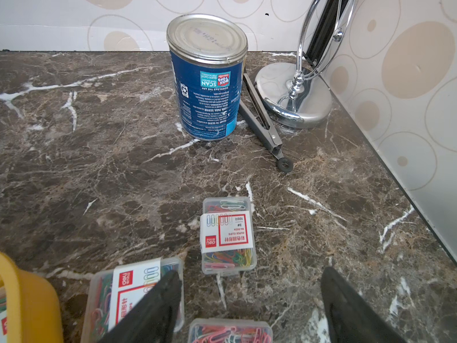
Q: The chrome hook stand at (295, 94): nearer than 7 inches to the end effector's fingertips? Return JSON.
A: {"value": false}
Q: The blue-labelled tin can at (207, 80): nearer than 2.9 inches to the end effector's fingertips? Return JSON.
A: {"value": false}
